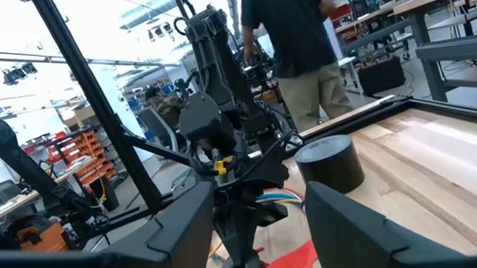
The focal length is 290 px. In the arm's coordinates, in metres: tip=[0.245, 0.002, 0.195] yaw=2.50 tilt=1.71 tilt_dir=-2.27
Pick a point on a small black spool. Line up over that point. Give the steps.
Small black spool: at (327, 162)
Where the gripper would land: below the image
Offset right in the image ≈ 0.091 m
Offset up in the image ≈ 0.350 m
Image right, in the arm's axes = (cos(yaw), sin(yaw)) = (cos(2.50), sin(2.50)) = (-0.801, 0.598)
Image up, in the arm's axes = (-sin(yaw), cos(yaw)) = (-0.598, -0.801)
Move = offset right · image right + offset up · image up = 0.091 · (-0.801, 0.598) + 0.350 · (-0.598, -0.801) = (-0.282, -0.226) m
Goal = tip + move = (0.245, 0.002) + (-0.282, -0.226) = (-0.037, -0.224) m
Length of the move = √((-0.282)² + (-0.226)²) = 0.361 m
Lined up to begin with (within 0.02 m)? 0.361 ≥ 0.02, so no
